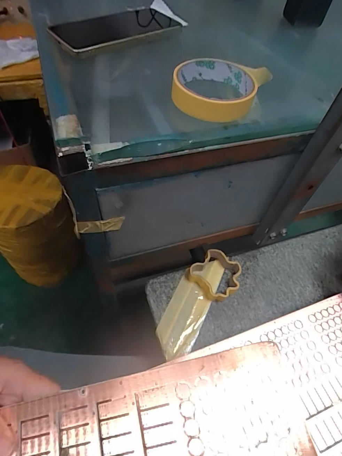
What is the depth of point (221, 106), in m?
0.273
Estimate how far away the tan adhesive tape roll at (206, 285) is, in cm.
43.1
